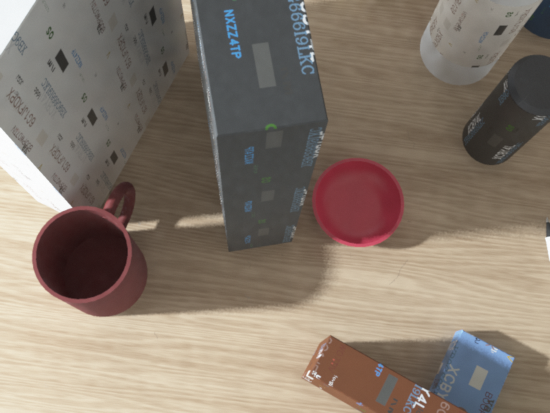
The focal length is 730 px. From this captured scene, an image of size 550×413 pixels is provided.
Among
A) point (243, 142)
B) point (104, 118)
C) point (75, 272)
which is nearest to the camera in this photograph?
point (243, 142)

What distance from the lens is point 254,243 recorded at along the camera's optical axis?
65.3 centimetres

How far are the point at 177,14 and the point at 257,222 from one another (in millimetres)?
200

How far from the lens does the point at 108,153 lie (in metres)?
0.629

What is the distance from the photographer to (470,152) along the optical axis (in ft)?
2.284

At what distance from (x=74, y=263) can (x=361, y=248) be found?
0.262m

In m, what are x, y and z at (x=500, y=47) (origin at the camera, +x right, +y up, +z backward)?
(0.201, 0.142, -0.654)

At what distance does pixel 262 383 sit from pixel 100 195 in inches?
8.71

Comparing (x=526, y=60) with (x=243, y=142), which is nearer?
(x=243, y=142)

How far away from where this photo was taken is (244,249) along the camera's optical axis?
0.673 metres

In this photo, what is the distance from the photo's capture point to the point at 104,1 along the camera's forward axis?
48.4cm

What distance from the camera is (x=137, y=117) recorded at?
660mm

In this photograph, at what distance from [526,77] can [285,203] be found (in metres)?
0.222

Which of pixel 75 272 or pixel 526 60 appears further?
pixel 75 272

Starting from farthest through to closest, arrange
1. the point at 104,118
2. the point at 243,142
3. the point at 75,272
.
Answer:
the point at 75,272
the point at 104,118
the point at 243,142

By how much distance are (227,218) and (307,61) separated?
188 mm

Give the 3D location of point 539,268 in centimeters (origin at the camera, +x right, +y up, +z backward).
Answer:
(24.6, -5.8, -68.0)

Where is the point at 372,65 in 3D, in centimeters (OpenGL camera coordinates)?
(9.6, 13.9, -72.6)

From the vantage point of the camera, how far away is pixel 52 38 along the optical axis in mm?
438

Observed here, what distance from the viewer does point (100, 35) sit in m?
0.502

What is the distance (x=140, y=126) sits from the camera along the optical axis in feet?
2.232

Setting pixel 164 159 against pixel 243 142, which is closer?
pixel 243 142

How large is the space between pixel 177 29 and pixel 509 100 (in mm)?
292
